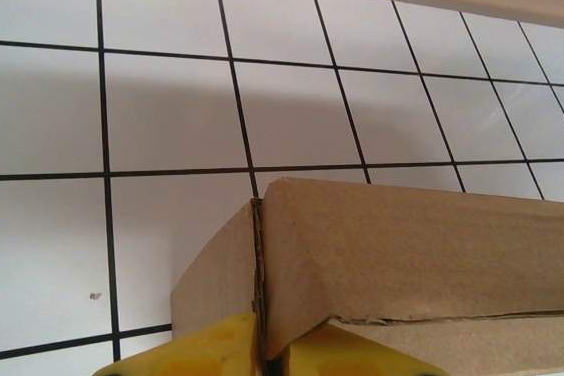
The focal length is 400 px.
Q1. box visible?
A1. Yep

